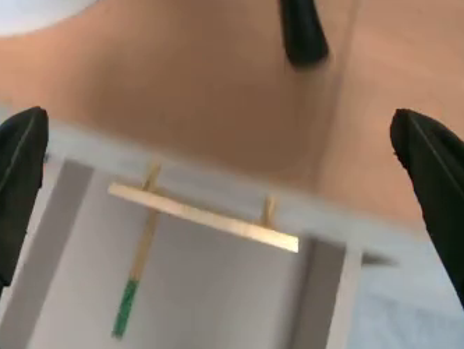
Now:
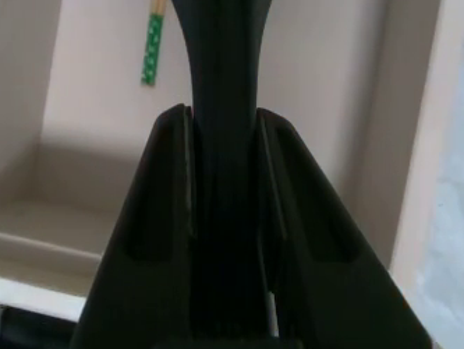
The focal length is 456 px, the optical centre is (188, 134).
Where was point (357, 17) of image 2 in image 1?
[281, 303]
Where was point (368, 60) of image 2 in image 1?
[286, 338]
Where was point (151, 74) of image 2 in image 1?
[121, 328]
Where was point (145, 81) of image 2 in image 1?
[115, 333]
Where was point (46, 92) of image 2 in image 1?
[32, 331]
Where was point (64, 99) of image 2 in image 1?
[46, 339]
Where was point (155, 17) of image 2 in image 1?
[132, 283]
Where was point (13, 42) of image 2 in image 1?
[23, 305]
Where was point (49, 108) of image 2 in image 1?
[31, 344]
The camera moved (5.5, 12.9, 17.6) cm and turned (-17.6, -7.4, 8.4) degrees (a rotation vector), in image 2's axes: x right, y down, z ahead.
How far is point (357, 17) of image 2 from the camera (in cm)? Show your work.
Same point in image 1: (281, 303)
Lens distortion: small
With the camera's turn undone = (281, 303) rotated by (17.6, 7.4, -8.4) degrees = (351, 140)
Shift in y = 140 - 17 = 123 px
Pixels from centre = 140 - 134 = 6 px
Depth = (focal length * move down - pixels from centre * move ahead) / shift = (456 * 12.9 - 6 * 17.6) / 123 = (5882.4 - 105.6) / 123 = 5776.8 / 123 = 47.0 cm
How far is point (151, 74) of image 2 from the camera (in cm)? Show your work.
Same point in image 1: (121, 328)
Lens distortion: small
With the camera's turn undone = (121, 328) rotated by (17.6, 7.4, -8.4) degrees = (200, 180)
Shift in y = 180 - 74 = 106 px
Pixels from centre = 180 - 134 = 46 px
Depth = (focal length * move down - pixels from centre * move ahead) / shift = (456 * 12.9 - 46 * 17.6) / 106 = (5882.4 - 809.6) / 106 = 5072.8 / 106 = 47.9 cm
